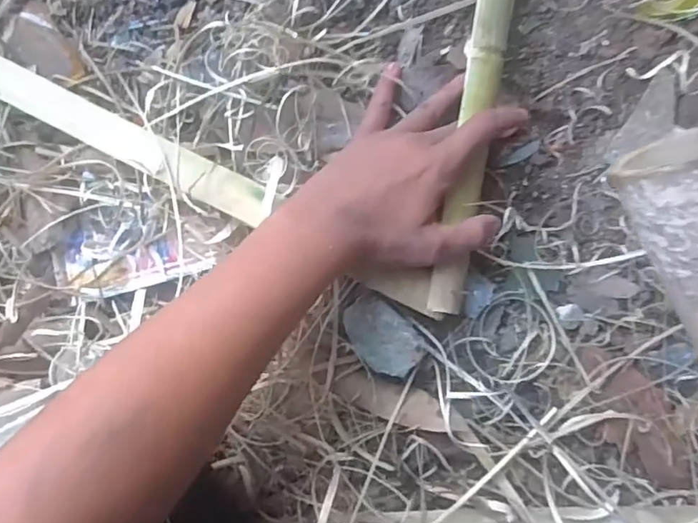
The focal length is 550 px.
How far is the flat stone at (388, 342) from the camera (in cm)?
37.0
